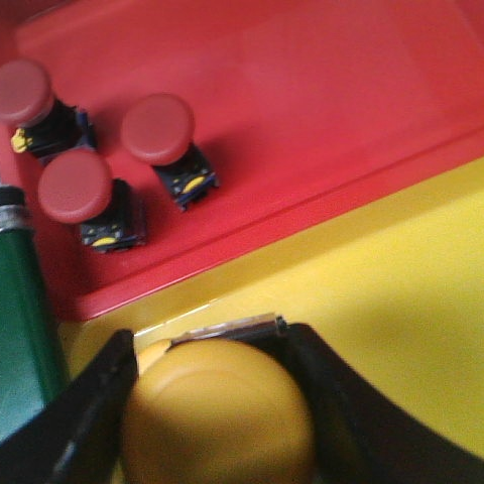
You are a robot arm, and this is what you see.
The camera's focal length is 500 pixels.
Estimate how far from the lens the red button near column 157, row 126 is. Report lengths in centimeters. 24.9 centimeters
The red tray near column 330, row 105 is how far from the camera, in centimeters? 32.0 centimeters
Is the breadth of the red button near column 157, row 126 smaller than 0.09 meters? yep
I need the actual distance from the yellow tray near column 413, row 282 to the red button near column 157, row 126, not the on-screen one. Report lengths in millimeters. 168 millimeters
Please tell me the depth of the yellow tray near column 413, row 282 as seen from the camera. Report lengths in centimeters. 28.4 centimeters
